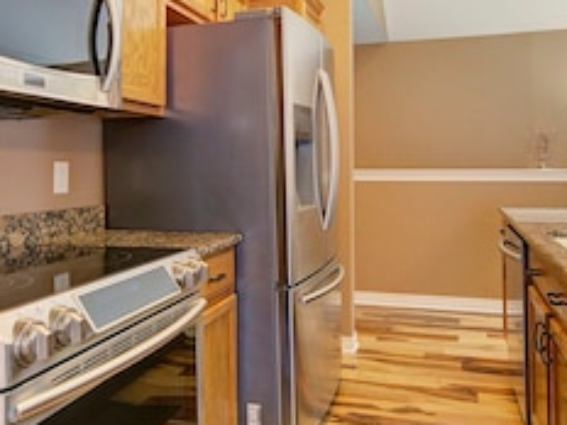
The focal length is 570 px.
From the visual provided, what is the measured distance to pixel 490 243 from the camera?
430 cm

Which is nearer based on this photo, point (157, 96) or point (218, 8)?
point (157, 96)

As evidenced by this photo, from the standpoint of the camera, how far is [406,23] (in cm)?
434

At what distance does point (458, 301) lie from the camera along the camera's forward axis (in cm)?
436

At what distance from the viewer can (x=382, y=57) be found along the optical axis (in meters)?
4.65

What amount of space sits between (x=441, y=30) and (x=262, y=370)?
3301 mm

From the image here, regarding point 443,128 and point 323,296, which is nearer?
point 323,296

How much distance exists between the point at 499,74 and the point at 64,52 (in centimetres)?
381

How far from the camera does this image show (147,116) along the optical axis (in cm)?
207

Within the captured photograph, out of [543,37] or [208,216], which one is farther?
[543,37]

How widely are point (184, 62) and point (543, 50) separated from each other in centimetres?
332

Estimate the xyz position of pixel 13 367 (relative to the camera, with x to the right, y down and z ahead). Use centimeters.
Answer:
(-44, 25, 96)

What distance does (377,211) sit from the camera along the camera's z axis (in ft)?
14.9

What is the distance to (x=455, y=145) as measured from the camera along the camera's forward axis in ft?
14.8

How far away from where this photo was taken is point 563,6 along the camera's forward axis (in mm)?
3988

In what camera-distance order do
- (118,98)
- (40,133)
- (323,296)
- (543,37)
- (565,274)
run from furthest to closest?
(543,37) → (323,296) → (40,133) → (118,98) → (565,274)

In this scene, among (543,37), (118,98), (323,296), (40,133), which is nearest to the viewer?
(118,98)

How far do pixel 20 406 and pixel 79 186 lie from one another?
1.28 metres

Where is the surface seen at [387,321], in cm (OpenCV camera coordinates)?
(74, 74, 410)

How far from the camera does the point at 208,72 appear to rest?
6.77ft

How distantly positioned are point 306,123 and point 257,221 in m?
0.46

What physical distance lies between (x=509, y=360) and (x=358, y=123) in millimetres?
2314

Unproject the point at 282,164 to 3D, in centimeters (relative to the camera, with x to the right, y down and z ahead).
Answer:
(0, -19, 204)
